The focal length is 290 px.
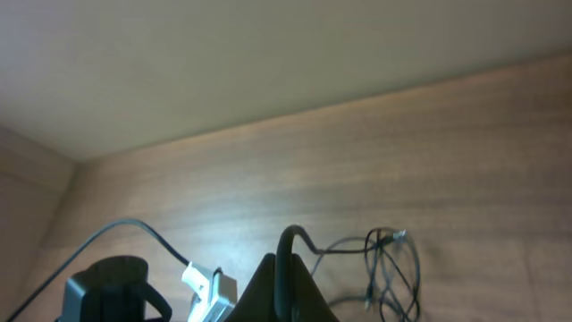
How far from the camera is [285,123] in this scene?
0.635 m

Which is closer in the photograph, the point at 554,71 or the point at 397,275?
the point at 397,275

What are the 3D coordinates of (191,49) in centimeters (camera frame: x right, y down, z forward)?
(-16.6, -20.0, 52.3)

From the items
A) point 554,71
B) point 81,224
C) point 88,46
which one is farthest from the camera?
point 81,224

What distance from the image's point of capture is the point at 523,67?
0.475 meters

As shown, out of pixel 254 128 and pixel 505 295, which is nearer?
pixel 505 295

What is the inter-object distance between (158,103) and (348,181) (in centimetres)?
46.0

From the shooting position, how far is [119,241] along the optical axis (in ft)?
2.260

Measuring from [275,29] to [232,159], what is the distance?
295mm

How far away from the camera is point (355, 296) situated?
0.423 meters

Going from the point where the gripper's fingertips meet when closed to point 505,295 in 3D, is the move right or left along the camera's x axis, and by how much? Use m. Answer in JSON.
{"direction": "right", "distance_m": 0.274}

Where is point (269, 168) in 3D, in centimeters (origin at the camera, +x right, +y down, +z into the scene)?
(-2.8, 1.7, 59.8)

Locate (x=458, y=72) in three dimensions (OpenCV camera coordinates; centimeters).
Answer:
(31.5, -15.6, 51.5)

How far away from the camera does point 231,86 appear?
0.597m

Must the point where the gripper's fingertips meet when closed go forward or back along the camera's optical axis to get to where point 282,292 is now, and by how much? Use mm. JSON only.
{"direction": "back", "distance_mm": 26}

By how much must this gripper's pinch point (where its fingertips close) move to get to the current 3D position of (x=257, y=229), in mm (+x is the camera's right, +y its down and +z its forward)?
(-47, 95, 449)

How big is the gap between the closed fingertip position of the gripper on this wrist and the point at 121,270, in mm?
264

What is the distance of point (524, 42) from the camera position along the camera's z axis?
0.454 metres

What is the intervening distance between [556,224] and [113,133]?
0.931m

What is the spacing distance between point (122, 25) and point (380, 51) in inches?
17.33

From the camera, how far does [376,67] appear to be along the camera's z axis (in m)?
0.525

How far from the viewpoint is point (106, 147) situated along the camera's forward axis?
0.856 meters

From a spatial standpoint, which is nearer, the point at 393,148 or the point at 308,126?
the point at 393,148

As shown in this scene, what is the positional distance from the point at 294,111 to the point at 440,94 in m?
0.286

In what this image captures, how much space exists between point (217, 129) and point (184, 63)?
203mm

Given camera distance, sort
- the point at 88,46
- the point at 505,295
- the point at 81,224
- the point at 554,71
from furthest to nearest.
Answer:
the point at 81,224
the point at 88,46
the point at 554,71
the point at 505,295

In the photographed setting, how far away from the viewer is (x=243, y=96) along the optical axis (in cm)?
62.2
